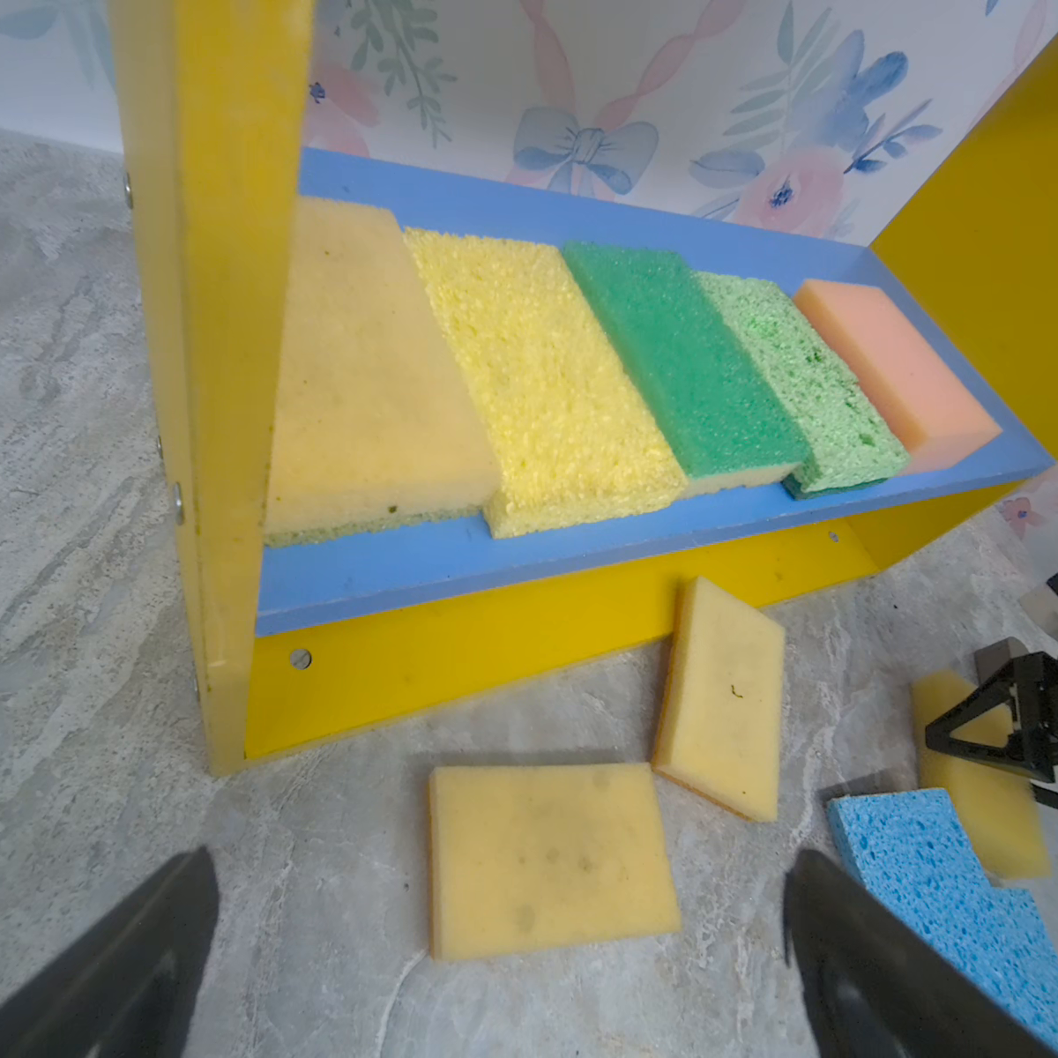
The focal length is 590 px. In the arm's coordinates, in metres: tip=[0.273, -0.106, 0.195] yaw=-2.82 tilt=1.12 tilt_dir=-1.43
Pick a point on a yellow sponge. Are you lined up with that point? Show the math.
Yellow sponge: at (585, 457)
Spot straight below the gripper: (333, 957)
Offset right in the image ≈ 0.042 m
Offset up in the image ≈ 0.122 m
Image right, in the arm's axes = (cos(yaw), sin(yaw)) = (cos(-2.82), sin(-2.82)) = (-0.949, -0.316)
Image up, in the arm's axes = (-sin(yaw), cos(yaw)) = (0.316, -0.949)
Move = offset right × image right + offset up × image up = 0.042 × (-0.949, -0.316) + 0.122 × (0.316, -0.949) = (-0.001, -0.129) m
Target = tip + move = (0.273, -0.106) + (-0.001, -0.129) = (0.272, -0.235) m
Distance to move = √((-0.001)² + (-0.129)²) = 0.129 m
Lined up (within 0.02 m)? 0.129 ≥ 0.02, so no
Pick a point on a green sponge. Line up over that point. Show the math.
Green sponge: at (733, 435)
Spot straight below the gripper: (333, 957)
Offset right in the image ≈ 0.105 m
Offset up in the image ≈ 0.148 m
Image right, in the arm's axes = (cos(yaw), sin(yaw)) = (cos(-2.82), sin(-2.82)) = (-0.949, -0.316)
Image up, in the arm's axes = (-sin(yaw), cos(yaw)) = (0.316, -0.949)
Move = offset right × image right + offset up × image up = 0.105 × (-0.949, -0.316) + 0.148 × (0.316, -0.949) = (-0.053, -0.174) m
Target = tip + move = (0.273, -0.106) + (-0.053, -0.174) = (0.220, -0.280) m
Distance to move = √((-0.053)² + (-0.174)²) = 0.182 m
Lined up to begin with (within 0.02 m)? 0.182 ≥ 0.02, so no
